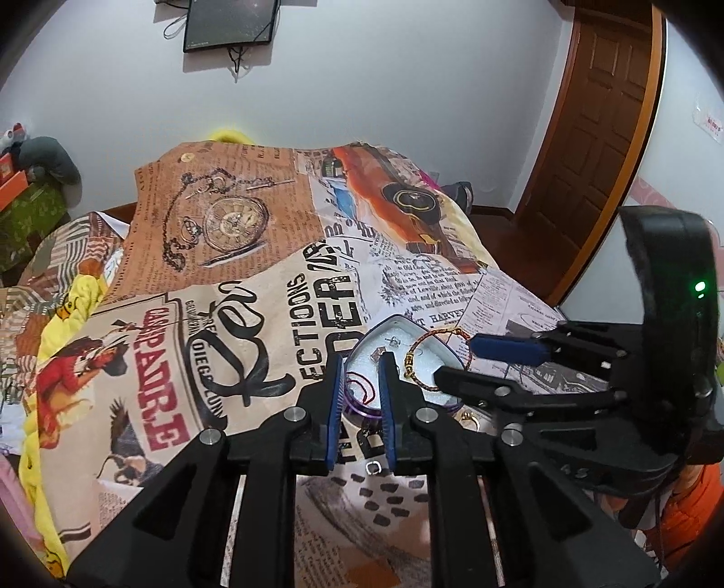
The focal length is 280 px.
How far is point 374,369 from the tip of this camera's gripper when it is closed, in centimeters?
8.7

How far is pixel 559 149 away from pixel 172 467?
222.1 cm

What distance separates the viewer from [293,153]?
700 millimetres

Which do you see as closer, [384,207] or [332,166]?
[384,207]

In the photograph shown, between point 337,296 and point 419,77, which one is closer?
point 337,296

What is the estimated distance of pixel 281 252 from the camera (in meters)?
0.43

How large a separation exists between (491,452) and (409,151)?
164.3 cm

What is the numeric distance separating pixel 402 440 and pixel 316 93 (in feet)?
4.62

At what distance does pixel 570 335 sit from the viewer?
15.0 centimetres

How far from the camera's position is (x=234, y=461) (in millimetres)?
62

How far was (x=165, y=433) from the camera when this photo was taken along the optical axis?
0.519 ft

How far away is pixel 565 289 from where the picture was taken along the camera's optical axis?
41.15 inches

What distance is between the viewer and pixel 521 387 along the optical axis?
11.8cm

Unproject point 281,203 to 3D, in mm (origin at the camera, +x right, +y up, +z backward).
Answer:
(-151, 164, -484)

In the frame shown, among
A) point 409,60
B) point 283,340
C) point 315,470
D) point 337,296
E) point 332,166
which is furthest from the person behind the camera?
point 409,60

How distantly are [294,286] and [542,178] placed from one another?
6.853 ft

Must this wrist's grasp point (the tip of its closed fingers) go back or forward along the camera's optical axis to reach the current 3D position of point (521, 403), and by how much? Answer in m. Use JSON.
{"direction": "back", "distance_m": 0.029}

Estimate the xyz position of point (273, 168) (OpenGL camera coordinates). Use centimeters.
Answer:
(-20.4, 27.9, -56.8)

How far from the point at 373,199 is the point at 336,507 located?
2.004 ft

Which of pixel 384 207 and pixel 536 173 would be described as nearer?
pixel 384 207

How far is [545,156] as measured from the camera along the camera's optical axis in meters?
1.53

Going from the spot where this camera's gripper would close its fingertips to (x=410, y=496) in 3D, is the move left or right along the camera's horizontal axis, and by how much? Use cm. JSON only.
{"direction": "right", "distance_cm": 3.2}

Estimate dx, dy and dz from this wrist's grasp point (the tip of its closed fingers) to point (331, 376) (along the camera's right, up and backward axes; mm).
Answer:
(-12, 2, 28)

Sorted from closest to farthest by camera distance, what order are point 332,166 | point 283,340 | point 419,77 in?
point 283,340, point 332,166, point 419,77

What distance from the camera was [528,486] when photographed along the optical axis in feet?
0.16

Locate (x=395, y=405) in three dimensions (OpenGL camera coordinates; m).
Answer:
(0.011, -0.039, -0.090)

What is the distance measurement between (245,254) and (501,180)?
201.3 cm
